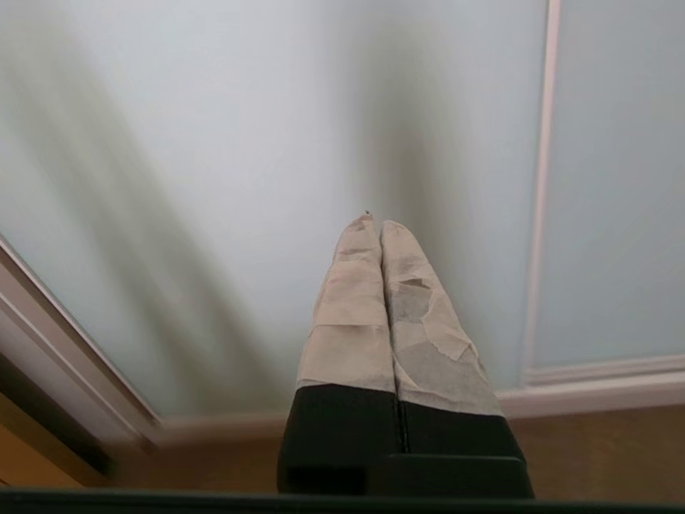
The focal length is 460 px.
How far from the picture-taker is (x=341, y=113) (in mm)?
570

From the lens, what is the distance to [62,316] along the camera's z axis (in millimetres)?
829

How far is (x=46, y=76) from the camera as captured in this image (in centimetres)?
54.6

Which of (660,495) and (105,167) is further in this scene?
(660,495)

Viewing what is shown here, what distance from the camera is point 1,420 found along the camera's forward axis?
81.0 cm

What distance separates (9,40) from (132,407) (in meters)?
0.757

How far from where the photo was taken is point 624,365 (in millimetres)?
914

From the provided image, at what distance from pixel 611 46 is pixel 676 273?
0.423 meters

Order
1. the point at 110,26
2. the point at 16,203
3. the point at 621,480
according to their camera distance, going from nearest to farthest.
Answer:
the point at 110,26
the point at 16,203
the point at 621,480

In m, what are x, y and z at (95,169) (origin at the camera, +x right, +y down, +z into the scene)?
(-0.346, -0.122, 0.631)

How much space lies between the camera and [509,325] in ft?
2.708

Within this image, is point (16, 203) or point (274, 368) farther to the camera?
point (274, 368)

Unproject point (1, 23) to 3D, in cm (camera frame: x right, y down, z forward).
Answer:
(-38.9, -26.5, 50.8)

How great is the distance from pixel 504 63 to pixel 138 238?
1.868 feet

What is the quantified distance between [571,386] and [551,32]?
0.720 metres

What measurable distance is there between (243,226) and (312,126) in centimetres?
19.6

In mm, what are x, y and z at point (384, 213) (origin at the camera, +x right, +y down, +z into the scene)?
(59, -62, 665)

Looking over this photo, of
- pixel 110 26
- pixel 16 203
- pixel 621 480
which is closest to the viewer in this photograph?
pixel 110 26

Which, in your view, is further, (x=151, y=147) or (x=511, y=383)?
(x=511, y=383)

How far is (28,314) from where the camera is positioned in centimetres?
79.9

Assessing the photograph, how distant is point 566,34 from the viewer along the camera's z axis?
0.503 meters

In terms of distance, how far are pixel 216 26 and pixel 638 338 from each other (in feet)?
2.859

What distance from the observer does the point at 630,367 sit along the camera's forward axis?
917mm
